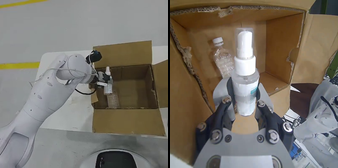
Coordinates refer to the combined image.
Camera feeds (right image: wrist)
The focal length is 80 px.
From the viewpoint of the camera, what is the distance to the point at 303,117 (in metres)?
0.667

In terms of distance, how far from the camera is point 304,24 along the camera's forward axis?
0.209 meters

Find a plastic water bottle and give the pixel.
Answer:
(223, 61)

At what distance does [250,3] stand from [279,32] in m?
0.188

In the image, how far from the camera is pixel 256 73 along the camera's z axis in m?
0.101

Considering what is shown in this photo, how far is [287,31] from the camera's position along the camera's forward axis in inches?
9.82

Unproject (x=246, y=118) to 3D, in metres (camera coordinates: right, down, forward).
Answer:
(-0.023, 0.107, 0.233)

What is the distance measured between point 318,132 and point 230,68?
56.6cm

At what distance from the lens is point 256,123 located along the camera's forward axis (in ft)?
0.852

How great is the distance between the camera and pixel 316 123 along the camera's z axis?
40.2 centimetres

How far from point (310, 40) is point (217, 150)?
0.320 meters

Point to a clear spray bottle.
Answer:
[244,68]

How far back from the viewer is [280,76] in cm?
33.8

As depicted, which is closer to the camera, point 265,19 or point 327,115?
point 265,19

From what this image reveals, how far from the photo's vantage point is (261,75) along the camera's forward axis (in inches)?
14.97

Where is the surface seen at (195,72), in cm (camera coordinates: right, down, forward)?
(-11.5, -2.3, 13.6)

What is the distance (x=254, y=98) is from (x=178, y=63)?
0.399 ft

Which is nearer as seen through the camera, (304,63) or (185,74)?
(185,74)

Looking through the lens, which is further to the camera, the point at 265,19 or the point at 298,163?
the point at 298,163
